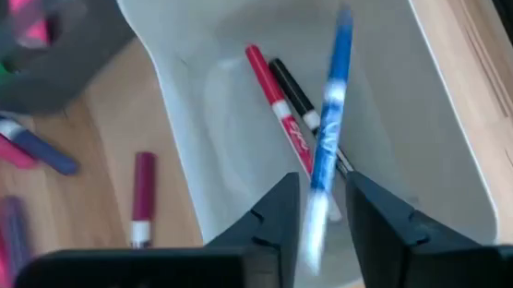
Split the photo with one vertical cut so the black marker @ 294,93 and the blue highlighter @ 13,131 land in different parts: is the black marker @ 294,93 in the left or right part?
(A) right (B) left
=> (A)
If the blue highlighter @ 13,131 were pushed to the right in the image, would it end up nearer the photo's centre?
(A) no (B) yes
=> (B)
